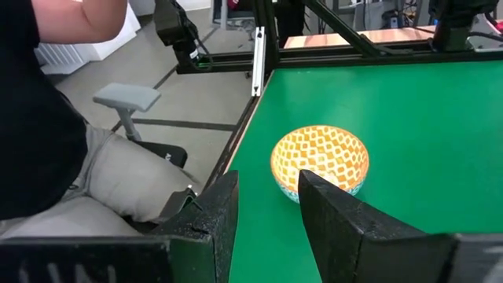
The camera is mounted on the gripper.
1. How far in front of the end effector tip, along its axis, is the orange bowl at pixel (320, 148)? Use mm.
That'd be 239 millimetres.
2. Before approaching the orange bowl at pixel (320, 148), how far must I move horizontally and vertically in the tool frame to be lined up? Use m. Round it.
It's 0.09 metres right and 0.08 metres down.
